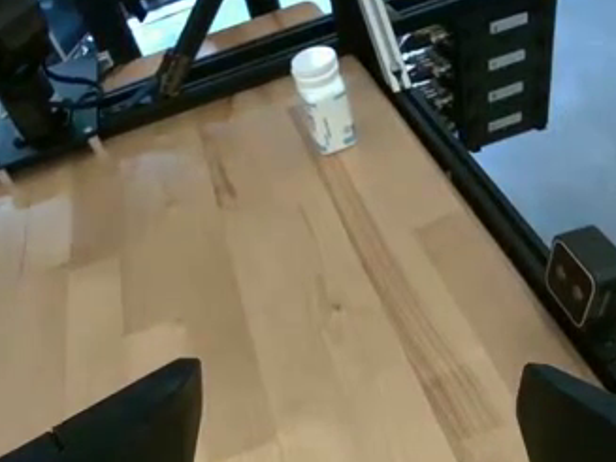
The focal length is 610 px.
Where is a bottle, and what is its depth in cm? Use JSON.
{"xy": [315, 63], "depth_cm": 52.0}
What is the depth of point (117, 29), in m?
0.992
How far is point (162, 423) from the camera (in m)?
0.085
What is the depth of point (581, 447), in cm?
8.4
